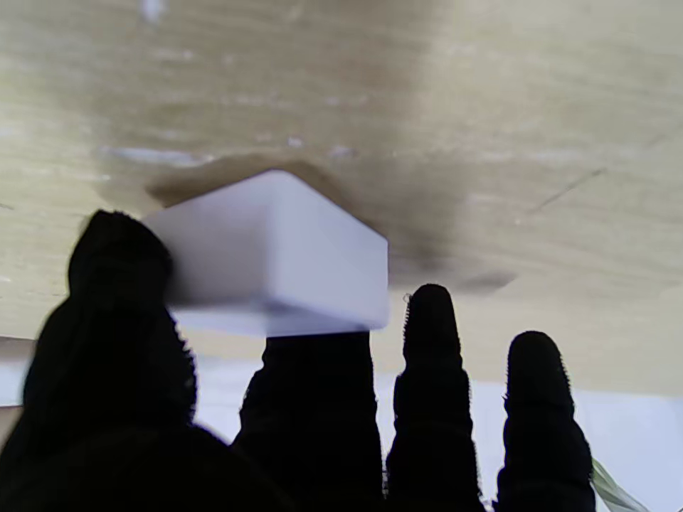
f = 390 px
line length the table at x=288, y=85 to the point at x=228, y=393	431 millimeters
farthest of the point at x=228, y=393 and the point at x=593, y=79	The point at x=228, y=393
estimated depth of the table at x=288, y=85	74 millimeters
